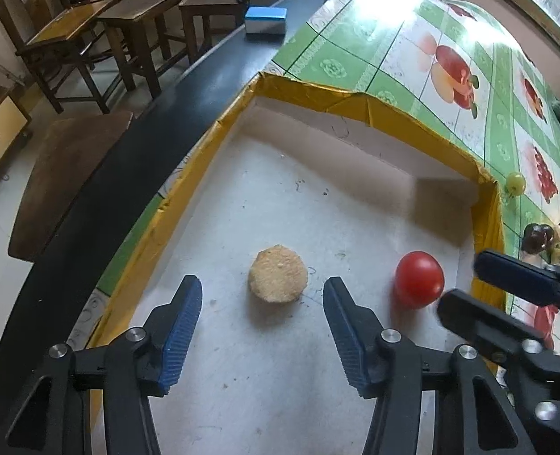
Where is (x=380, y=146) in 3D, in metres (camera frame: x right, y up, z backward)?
(0.070, 0.055, -0.176)

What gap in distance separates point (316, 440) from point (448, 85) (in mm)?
321

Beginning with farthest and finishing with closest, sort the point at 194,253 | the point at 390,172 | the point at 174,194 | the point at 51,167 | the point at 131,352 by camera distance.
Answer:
1. the point at 51,167
2. the point at 390,172
3. the point at 194,253
4. the point at 174,194
5. the point at 131,352

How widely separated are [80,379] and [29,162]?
59.14 inches

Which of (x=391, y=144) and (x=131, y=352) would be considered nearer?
(x=131, y=352)

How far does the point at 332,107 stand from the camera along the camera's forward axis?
0.161 metres

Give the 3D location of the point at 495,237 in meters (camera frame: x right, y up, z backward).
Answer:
(0.143, -0.008, -0.142)

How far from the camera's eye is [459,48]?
228 mm

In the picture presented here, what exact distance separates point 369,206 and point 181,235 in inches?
4.60

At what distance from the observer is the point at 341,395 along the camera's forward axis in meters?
0.131

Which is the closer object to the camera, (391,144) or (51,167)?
(391,144)

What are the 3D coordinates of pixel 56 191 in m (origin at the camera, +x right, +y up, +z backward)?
(-0.467, 0.071, -0.433)

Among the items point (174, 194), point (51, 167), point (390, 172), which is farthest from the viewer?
point (51, 167)

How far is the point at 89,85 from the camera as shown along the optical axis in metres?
0.870

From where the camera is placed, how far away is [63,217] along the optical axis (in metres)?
0.147

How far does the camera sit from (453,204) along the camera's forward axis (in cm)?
18.5

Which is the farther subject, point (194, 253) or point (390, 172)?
point (390, 172)

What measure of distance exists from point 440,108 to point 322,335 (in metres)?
0.228

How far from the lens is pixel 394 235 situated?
0.553 feet

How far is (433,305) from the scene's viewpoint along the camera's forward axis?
15.7 cm

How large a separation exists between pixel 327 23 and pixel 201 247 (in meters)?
0.225

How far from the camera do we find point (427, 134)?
0.151 metres

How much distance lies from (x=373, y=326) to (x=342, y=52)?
22.0 cm
